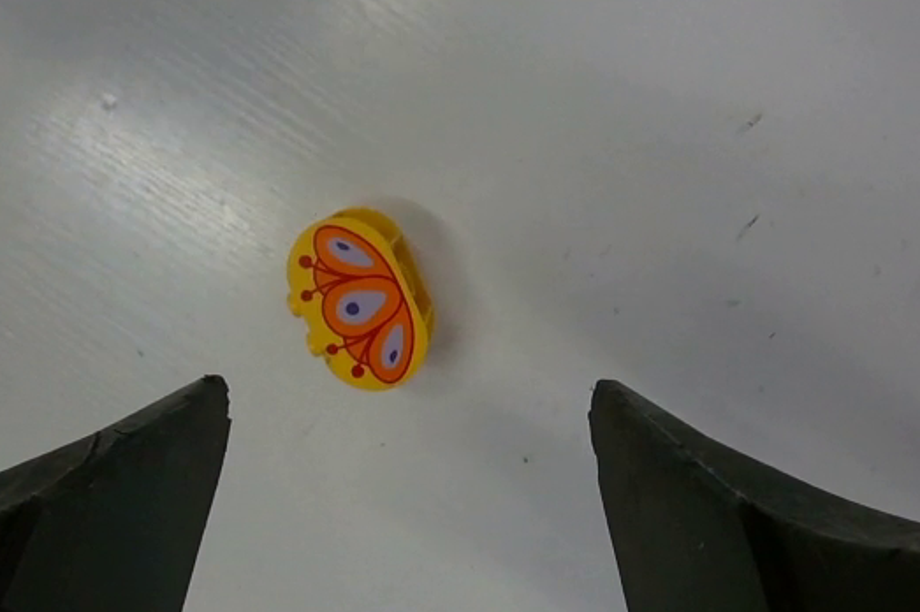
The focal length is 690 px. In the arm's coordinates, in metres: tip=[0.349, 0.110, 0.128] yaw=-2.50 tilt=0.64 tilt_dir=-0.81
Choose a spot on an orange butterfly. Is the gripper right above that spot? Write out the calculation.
Orange butterfly: pixel (359, 298)
Going straight down, the gripper lands at: (448, 282)
Gap right in the image ≈ -0.027 m
Gap up in the image ≈ 0.000 m
Image right, in the arm's axes = (cos(yaw), sin(yaw)) = (cos(-2.50), sin(-2.50)) = (-0.801, -0.598)
Image up, in the arm's axes = (-sin(yaw), cos(yaw)) = (0.598, -0.801)
Move = gap right × image right + gap up × image up = -0.027 × (-0.801, -0.598) + 0.000 × (0.598, -0.801) = (0.022, 0.016) m
New position = tip + move = (0.349, 0.110) + (0.022, 0.016) = (0.371, 0.126) m
Length of the move = √(0.022² + 0.016²) = 0.027 m
Lined up (within 0.02 m)? 0.027 ≥ 0.02, so no
